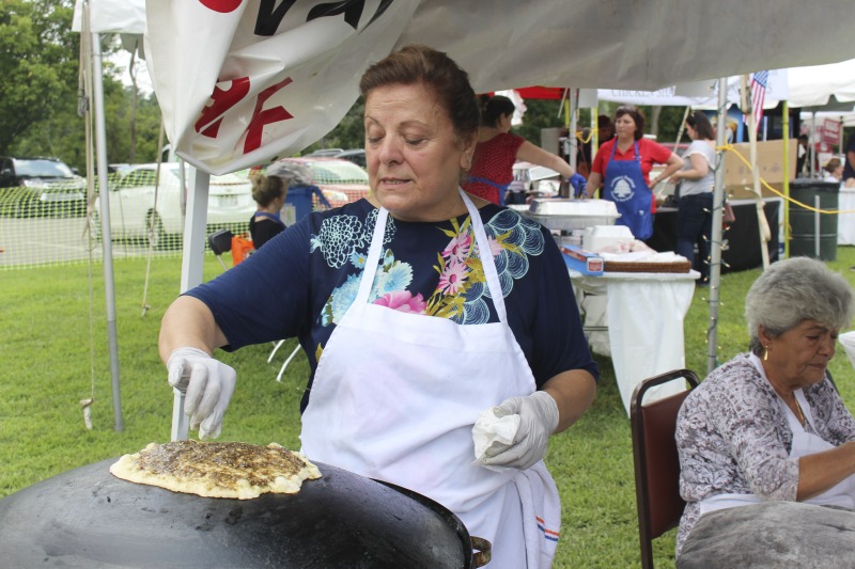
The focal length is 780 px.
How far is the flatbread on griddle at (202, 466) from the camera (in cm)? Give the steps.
Opposite edges: (109, 466), (321, 475)
Real size ≈ 36.0 cm
Size in the image = √((321 - 109)² + (475 - 466)²) = 212 px
Depth = focal length × real size / size in the image = 780 × 36.0 / 212 = 132.5 cm
